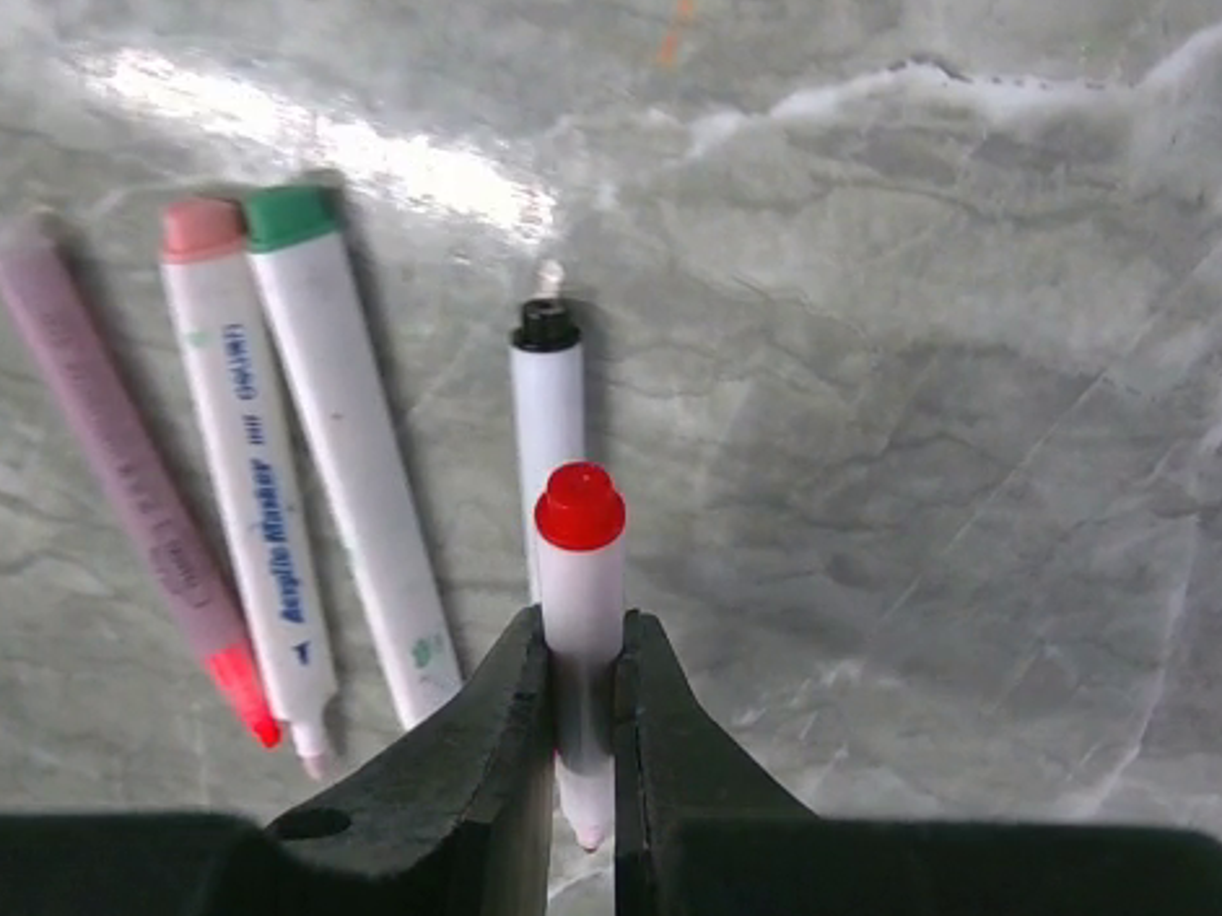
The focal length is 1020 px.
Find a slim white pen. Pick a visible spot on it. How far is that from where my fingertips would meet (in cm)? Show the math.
Where the fingertips would meet: pixel (587, 635), depth ≈ 14.9 cm
Slim white pen: pixel (221, 338), depth ≈ 15.2 cm
Forward = object depth - fingertip depth = 15.2 - 14.9 = 0.3 cm
Right of the fingertips ≈ -5.5 cm
Down from the fingertips ≈ -4.4 cm
Straight-line distance = √(forward² + right² + down²) = √(0.3² + (-5.5)² + (-4.4)²) = 7.0 cm
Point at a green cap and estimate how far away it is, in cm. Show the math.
Location: (289, 214)
Opposite edges: (247, 225), (330, 204)
Size in the image = √((330 - 247)² + (225 - 204)²) = 86 px
Real size ≈ 1.2 cm
Distance = focal length · real size / size in the image = 1020 · 1.2 / 86 = 14.2 cm
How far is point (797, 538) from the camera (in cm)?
15.4
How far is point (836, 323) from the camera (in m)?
0.136
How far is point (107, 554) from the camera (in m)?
0.196
